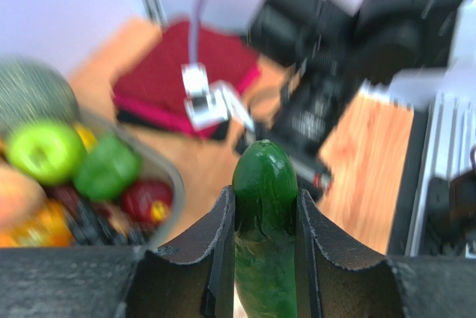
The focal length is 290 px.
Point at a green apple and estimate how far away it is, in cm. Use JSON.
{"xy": [46, 150], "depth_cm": 34.8}
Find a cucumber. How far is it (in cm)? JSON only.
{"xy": [265, 181], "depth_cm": 12.4}
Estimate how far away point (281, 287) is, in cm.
14.2
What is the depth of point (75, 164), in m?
0.368
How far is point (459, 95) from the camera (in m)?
0.629
